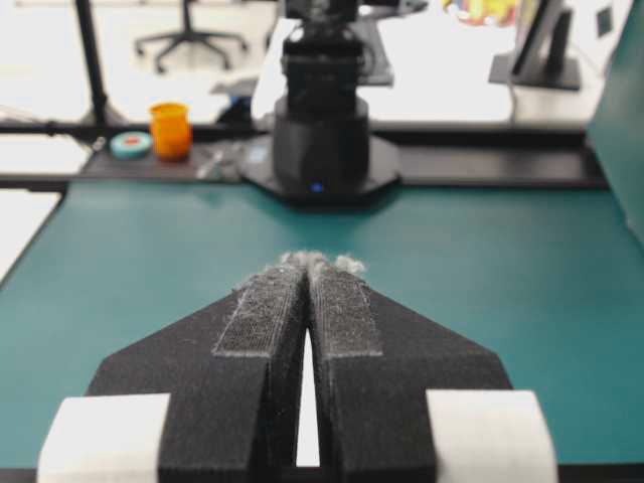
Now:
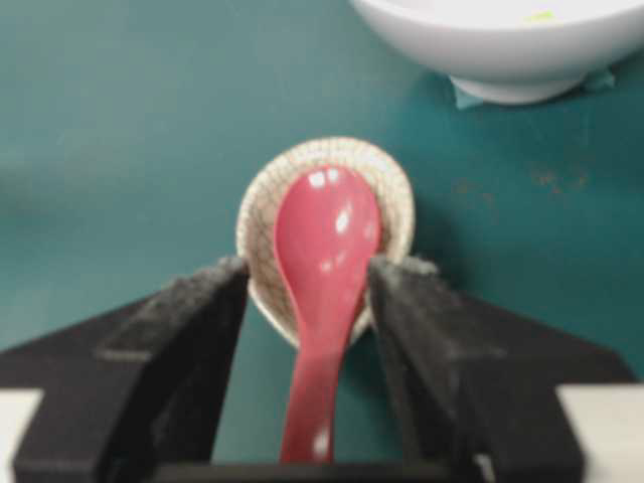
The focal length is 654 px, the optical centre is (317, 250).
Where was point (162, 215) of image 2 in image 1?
out of view
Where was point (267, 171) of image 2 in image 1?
out of view
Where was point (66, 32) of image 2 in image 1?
[47, 362]
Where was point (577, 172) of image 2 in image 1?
out of view
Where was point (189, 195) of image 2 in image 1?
out of view
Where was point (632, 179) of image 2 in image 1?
out of view
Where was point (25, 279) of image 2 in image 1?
out of view
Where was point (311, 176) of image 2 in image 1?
out of view
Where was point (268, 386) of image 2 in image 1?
out of view
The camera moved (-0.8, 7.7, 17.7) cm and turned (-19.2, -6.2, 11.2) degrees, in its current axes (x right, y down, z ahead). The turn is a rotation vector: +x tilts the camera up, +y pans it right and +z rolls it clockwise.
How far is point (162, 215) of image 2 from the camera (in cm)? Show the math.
Same point in image 1: out of view, so can't triangulate
Depth by eye ~ 28.2 cm
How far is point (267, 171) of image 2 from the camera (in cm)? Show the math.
Same point in image 1: out of view, so can't triangulate
Depth by eye ~ 24.4 cm
